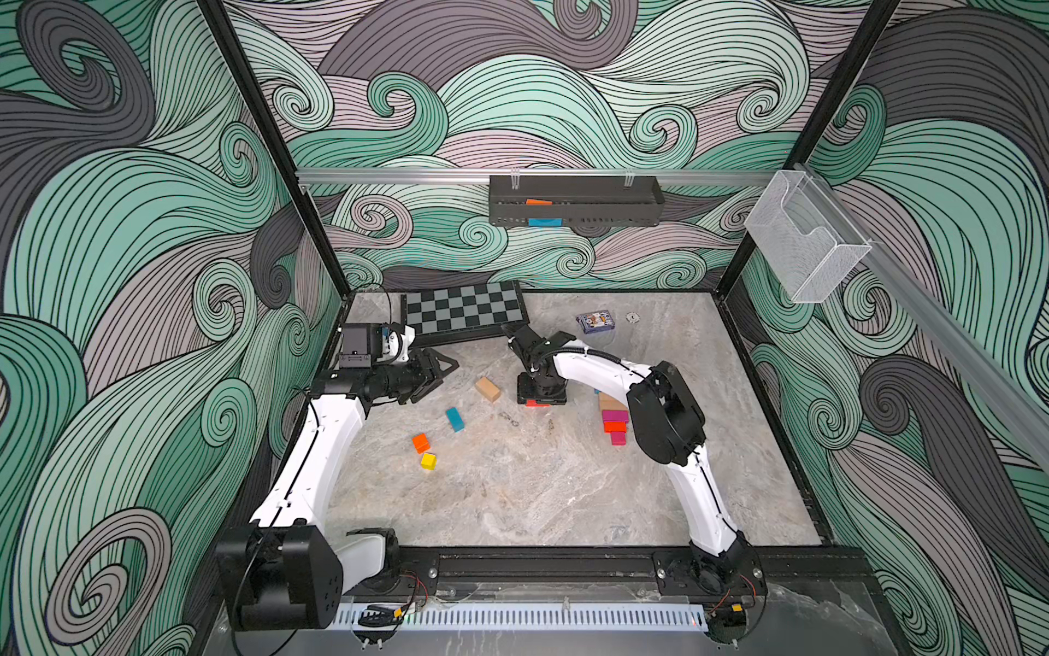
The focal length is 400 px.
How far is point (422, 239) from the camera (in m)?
1.151
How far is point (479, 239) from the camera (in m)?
1.147
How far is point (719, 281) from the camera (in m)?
1.251
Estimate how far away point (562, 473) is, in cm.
87.7
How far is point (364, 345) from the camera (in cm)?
62.1
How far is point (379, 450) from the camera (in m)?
0.911
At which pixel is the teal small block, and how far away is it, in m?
(457, 422), 0.940 m
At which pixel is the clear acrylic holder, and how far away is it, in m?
(803, 235), 0.795 m
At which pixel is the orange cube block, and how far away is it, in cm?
(420, 443), 89.6 cm
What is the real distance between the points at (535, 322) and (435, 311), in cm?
28.8
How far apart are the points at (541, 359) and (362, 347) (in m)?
0.312
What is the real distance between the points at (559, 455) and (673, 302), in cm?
61.3
